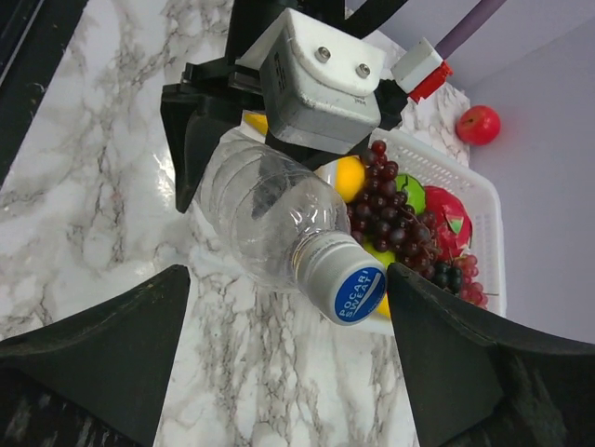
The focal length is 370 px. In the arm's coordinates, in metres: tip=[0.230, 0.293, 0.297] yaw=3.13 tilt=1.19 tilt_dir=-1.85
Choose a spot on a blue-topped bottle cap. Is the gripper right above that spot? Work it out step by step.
Blue-topped bottle cap: pixel (343, 277)
Going straight down, the gripper lands at: (146, 300)
Offset right in the picture ≈ 0.010 m
Offset up in the picture ≈ -0.004 m
Picture right, in the arm's axes = (cos(yaw), sin(yaw)) = (cos(3.13), sin(3.13)) = (-1.000, 0.012)
Picture up, in the arm's axes = (-sin(yaw), cos(yaw)) = (-0.012, -1.000)
Move = offset right × picture right + offset up × picture up = 0.010 × (-1.000, 0.012) + (-0.004) × (-0.012, -1.000) = (-0.010, 0.004) m
New position = tip + move = (0.230, 0.293) + (-0.010, 0.004) = (0.220, 0.297) m
Length of the move = √((-0.010)² + 0.004²) = 0.011 m
Lined up (within 0.02 m)? 0.011 < 0.02, so yes
